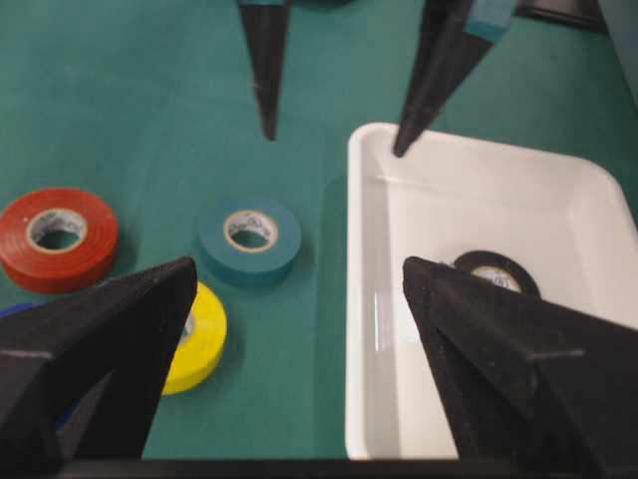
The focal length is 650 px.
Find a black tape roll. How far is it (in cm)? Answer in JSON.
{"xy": [492, 266], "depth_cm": 45.4}
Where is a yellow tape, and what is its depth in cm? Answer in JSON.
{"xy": [197, 354], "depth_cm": 37.2}
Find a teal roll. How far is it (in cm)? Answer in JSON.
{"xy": [242, 264], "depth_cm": 41.8}
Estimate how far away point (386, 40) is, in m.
0.648
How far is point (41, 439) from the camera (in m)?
0.085
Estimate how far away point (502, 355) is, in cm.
9.5
